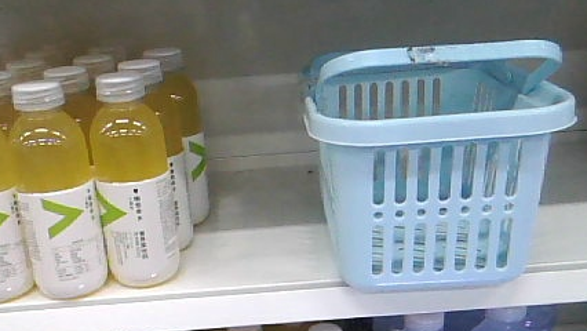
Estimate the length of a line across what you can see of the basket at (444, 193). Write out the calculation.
Physical size ≈ 19.4 cm
Endpoints: (435, 47), (450, 286)
Size in pixels = √((450 − 435)² + (286 − 47)²) = 239 px
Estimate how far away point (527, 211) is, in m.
0.536
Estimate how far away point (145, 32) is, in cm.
84.6
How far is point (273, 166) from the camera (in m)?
0.912
